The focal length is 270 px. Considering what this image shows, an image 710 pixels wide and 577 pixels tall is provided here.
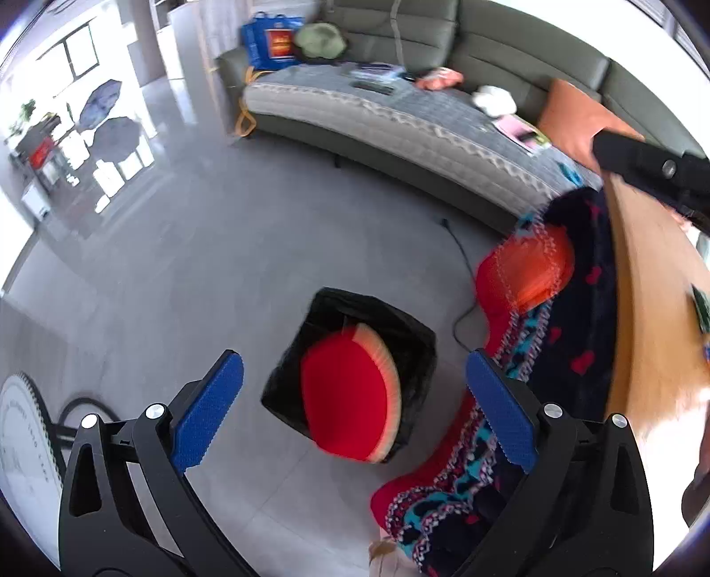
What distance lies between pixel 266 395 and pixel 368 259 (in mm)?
612

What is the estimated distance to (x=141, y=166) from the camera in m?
1.398

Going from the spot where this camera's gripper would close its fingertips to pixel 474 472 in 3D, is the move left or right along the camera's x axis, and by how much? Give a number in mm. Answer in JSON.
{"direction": "right", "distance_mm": 207}

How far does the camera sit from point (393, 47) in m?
0.972

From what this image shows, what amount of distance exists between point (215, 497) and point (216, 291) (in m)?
0.720

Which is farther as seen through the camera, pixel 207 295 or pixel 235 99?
pixel 235 99

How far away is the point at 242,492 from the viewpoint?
1.914ft

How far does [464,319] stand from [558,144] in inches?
32.60

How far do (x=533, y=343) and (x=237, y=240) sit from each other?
1.054 meters

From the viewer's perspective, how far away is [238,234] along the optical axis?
41.17 inches

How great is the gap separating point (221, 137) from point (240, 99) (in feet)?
1.092

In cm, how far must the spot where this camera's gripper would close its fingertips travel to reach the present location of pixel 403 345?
57.8

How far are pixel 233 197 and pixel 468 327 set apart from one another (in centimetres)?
114.1

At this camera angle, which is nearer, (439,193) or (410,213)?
(439,193)

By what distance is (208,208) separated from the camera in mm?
1122

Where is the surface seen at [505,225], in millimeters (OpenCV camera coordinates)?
(520, -200, 847)

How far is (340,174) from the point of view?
122.2 centimetres

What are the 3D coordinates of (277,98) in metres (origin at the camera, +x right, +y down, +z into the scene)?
(-0.342, -0.790, 0.948)

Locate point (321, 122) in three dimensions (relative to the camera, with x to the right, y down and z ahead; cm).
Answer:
(-13.8, -62.7, 93.7)

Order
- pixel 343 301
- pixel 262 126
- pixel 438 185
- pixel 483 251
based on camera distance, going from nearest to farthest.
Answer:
1. pixel 343 301
2. pixel 438 185
3. pixel 483 251
4. pixel 262 126

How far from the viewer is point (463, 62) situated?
89.2 cm

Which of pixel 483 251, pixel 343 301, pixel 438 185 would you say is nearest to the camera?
pixel 343 301

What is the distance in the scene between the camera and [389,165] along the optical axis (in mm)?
959

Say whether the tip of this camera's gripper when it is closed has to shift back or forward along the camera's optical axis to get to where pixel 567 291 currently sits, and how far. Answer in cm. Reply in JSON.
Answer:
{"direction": "forward", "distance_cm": 27.0}

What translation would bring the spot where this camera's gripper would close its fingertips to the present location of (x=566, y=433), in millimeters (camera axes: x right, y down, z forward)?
(62, 10, -77)

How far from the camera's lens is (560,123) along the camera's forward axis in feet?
2.410

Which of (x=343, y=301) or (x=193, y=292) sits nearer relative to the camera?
(x=343, y=301)
